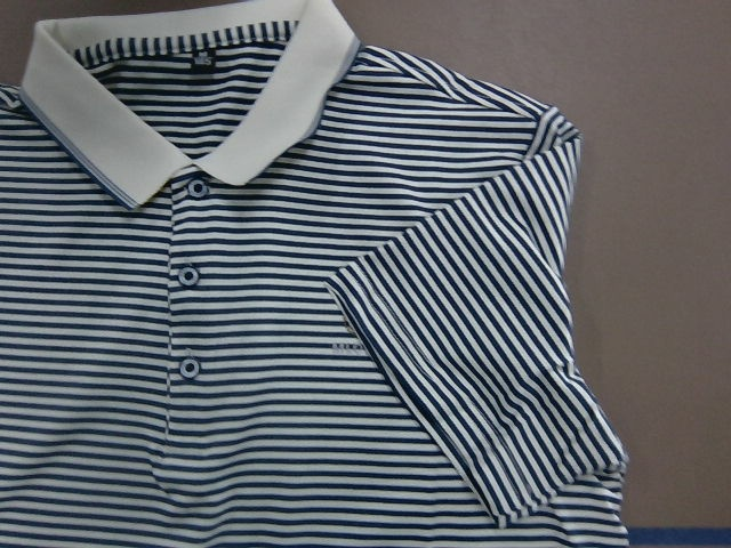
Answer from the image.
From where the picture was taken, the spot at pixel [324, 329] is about 28.9 cm away.
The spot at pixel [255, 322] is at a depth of 28.7 cm.
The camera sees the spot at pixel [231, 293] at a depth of 28.8 cm.
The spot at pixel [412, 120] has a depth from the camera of 30.5 cm.
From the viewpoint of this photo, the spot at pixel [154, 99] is 30.2 cm away.
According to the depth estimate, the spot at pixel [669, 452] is 29.3 cm from the camera.
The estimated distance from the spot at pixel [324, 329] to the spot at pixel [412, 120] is 13.0 cm.
